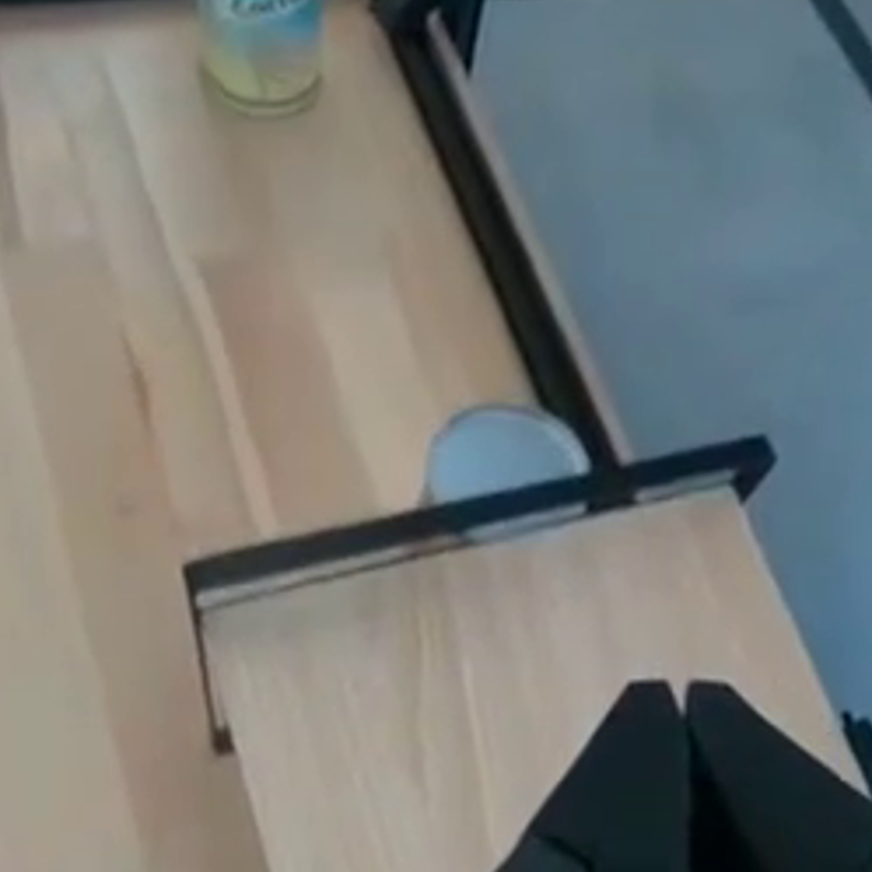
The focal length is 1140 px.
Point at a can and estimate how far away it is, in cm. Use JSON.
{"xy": [267, 47], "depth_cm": 60.4}
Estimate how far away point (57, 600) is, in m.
0.499
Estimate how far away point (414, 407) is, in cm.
58.1
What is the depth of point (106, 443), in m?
0.535
